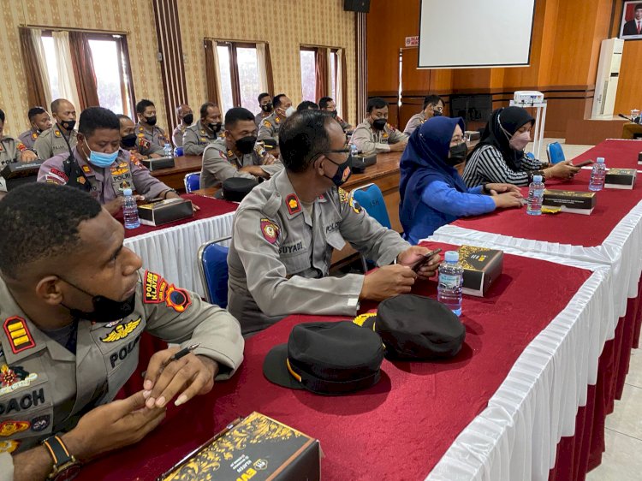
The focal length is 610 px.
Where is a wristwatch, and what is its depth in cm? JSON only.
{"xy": [61, 460], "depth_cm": 96.1}
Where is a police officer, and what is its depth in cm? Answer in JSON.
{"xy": [310, 235], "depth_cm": 171.9}
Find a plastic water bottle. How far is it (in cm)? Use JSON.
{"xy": [450, 282], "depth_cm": 144.5}
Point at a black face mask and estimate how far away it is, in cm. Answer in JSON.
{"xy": [104, 307], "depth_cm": 107.8}
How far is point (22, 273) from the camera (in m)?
1.005
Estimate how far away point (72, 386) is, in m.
1.117
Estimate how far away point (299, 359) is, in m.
1.133
